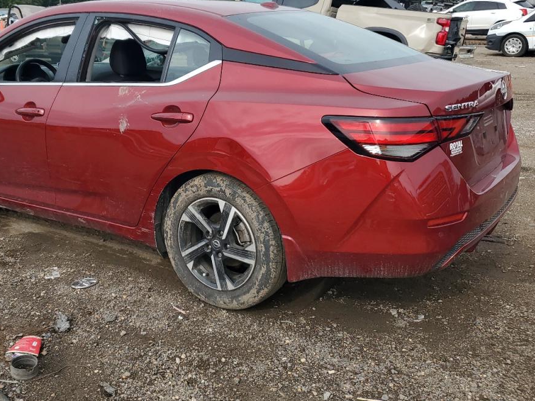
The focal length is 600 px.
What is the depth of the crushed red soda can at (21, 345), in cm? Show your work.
Endpoints: (8, 348), (40, 351)
Actual size ≈ 15.4 cm
Size in the image = √((40 - 8)² + (351 - 348)²) = 32 px
Distance from the camera = focal length × actual size / size in the image = 600 × 15.4 / 32 = 288.8 cm
